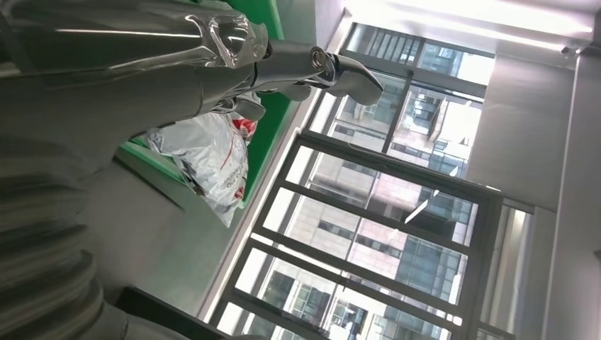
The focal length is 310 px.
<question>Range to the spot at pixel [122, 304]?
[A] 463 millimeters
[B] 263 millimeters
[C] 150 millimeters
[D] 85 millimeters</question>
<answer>[A]</answer>
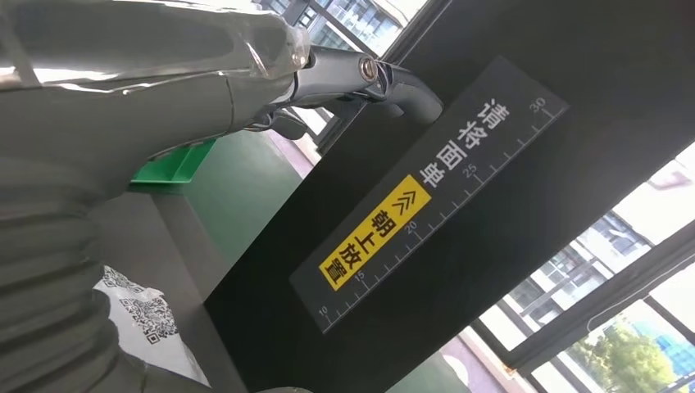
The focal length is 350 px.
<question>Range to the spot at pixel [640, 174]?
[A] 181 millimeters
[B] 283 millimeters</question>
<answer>[A]</answer>
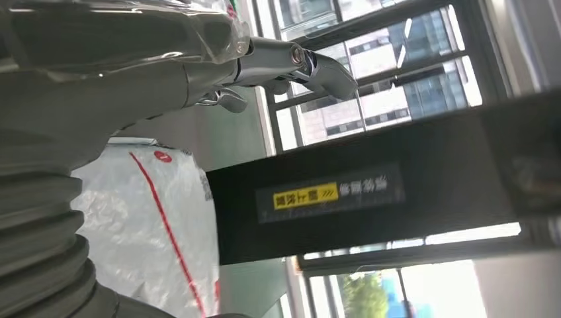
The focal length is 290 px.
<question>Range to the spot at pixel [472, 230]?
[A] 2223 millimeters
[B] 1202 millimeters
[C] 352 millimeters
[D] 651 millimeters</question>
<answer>[C]</answer>
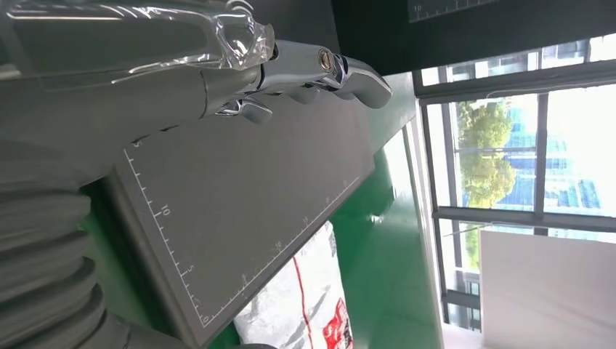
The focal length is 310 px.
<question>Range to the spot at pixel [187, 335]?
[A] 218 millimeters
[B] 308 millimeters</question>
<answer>[A]</answer>
